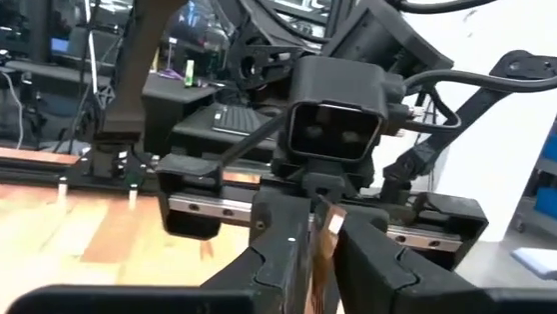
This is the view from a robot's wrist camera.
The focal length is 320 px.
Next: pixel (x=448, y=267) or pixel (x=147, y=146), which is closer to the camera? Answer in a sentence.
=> Of pixel (x=448, y=267) and pixel (x=147, y=146), the lower depth value goes to pixel (x=448, y=267).
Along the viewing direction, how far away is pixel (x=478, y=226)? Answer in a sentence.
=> The camera's distance to pixel (x=478, y=226) comes out to 17.7 cm.
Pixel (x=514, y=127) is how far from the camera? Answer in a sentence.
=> From where the picture was taken, pixel (x=514, y=127) is about 250.6 cm away.
